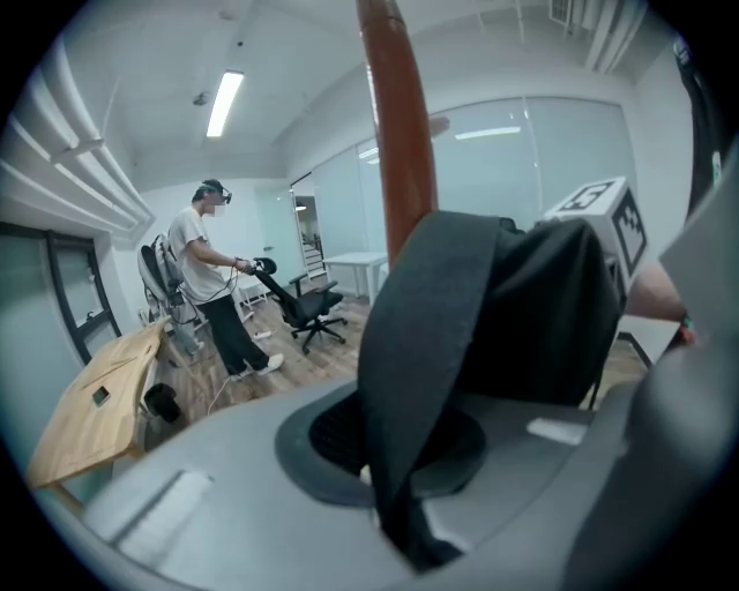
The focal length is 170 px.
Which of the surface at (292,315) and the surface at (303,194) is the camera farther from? the surface at (303,194)
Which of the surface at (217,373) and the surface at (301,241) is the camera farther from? the surface at (301,241)
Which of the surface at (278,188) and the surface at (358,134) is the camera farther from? the surface at (278,188)
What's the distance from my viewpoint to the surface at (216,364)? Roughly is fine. around 1.5 m
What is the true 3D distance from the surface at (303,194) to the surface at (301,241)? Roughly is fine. around 1.1 m
